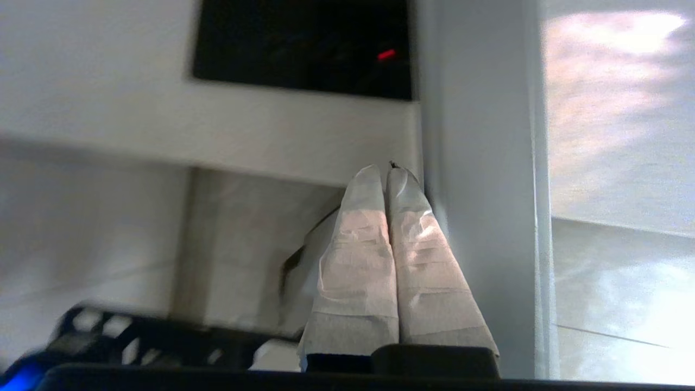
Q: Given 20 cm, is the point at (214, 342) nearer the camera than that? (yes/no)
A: No.
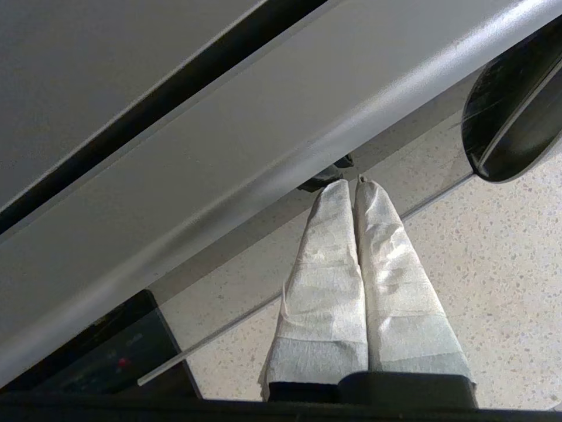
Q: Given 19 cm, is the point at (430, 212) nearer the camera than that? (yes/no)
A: No.
